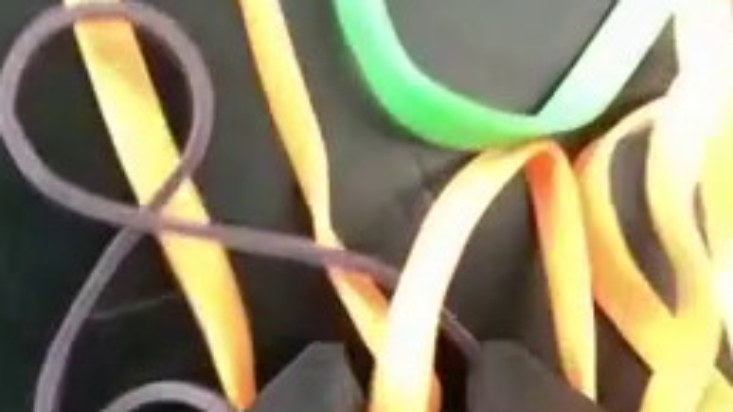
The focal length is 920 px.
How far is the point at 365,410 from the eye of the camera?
0.101 m

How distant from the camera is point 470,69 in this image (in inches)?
4.31

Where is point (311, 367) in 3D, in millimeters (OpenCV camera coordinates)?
(-6, 17, 95)

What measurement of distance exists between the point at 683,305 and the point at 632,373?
0.011 metres

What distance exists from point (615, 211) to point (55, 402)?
0.226 ft

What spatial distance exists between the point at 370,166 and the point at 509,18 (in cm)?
2.5

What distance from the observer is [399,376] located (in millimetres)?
97

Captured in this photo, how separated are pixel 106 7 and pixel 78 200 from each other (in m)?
0.022

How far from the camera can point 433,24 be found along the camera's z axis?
110 millimetres

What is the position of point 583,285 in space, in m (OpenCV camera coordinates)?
(0.024, 0.009, 0.106)

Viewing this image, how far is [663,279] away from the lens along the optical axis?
4.43 inches

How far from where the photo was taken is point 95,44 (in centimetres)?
10.2

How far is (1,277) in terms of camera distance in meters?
0.105

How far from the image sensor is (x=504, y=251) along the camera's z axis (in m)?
0.110

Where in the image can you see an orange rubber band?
(413, 396)
